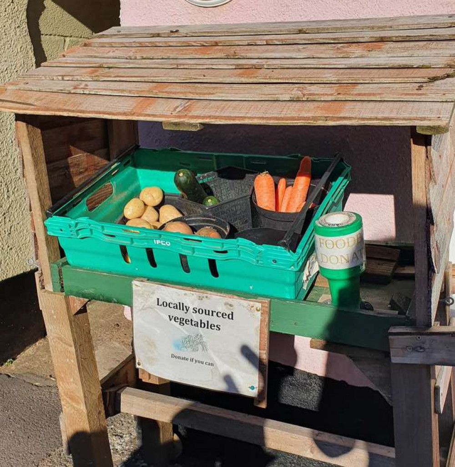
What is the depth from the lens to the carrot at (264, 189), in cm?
277.3
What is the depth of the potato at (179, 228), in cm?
263.5
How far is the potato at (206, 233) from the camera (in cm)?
258.2
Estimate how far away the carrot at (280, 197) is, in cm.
286.5
